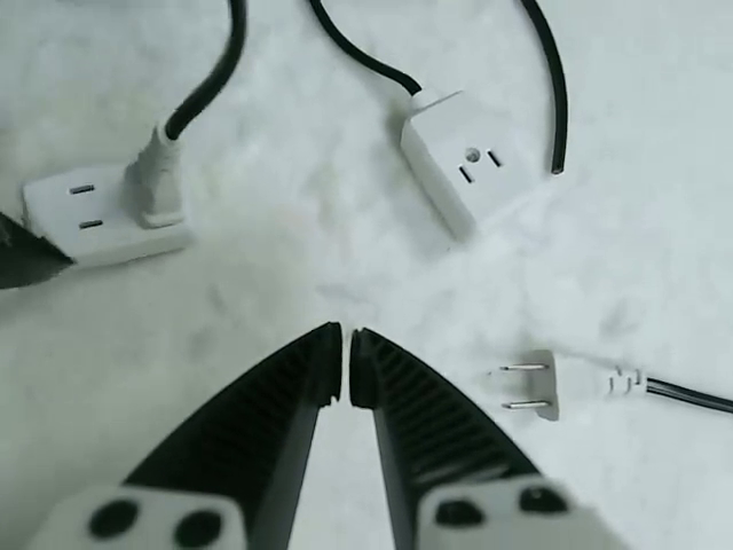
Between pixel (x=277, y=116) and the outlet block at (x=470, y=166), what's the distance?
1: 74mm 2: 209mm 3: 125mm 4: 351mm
1
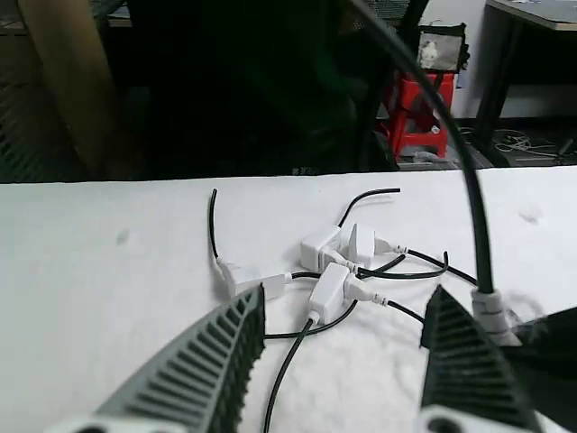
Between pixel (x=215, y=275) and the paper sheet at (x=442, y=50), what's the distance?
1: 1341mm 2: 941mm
1
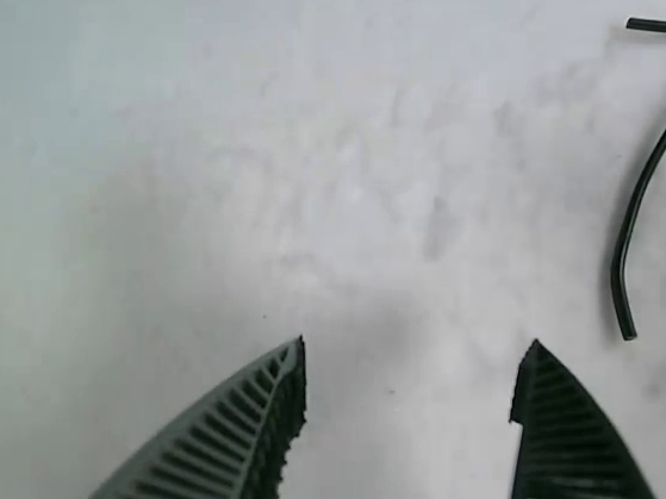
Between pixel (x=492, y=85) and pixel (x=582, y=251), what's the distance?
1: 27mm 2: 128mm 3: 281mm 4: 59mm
4
